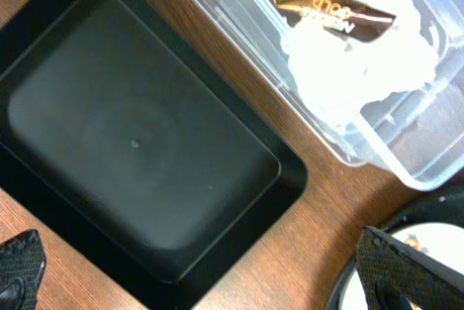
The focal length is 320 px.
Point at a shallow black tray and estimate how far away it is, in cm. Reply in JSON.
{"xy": [86, 110], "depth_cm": 29.2}
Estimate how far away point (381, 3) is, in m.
0.298
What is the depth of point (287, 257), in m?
0.334
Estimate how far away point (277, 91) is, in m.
0.312
